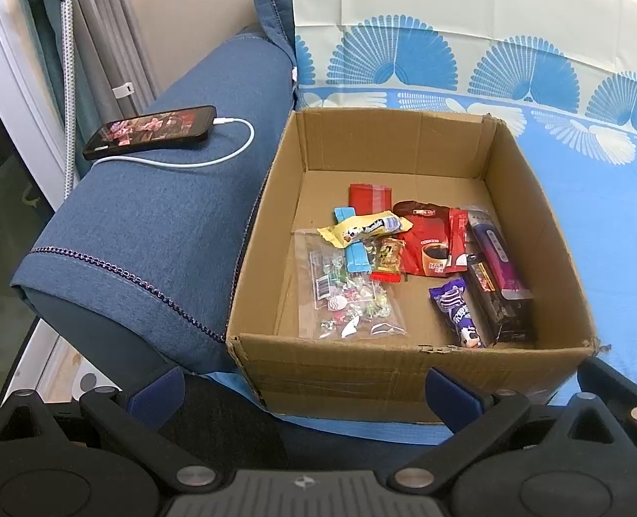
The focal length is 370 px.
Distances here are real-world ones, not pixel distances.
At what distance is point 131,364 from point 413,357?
0.855 ft

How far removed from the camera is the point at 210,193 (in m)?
0.374

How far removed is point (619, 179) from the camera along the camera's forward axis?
529 mm

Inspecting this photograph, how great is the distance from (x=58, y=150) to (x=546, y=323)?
1.214 metres

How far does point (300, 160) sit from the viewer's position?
50.2cm

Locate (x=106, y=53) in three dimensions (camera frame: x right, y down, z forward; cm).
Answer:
(-48.1, -48.2, 65.7)

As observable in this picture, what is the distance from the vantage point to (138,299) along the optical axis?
27.1cm

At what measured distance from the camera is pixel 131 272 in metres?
0.279

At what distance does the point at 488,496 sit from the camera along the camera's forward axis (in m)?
0.049

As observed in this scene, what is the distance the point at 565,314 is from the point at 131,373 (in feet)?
1.390

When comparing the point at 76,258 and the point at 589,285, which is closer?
the point at 76,258

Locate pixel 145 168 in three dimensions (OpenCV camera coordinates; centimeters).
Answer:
(-18.0, -9.6, 35.0)

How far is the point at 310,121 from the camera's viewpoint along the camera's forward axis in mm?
477

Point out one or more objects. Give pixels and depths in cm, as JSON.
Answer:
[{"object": "phone", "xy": [150, 132], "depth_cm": 38.1}, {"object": "purple packet", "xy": [460, 314], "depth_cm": 32.8}, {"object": "open cardboard box", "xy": [410, 359], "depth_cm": 23.9}, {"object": "dark bar", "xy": [499, 304], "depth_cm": 34.1}, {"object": "yellow bar", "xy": [365, 230], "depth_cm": 38.7}, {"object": "red coffee pouch", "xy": [432, 244], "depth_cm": 41.7}]

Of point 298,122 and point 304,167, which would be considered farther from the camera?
point 304,167

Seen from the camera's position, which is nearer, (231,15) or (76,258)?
(76,258)

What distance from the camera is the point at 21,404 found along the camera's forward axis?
7.0cm

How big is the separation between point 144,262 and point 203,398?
13.2cm
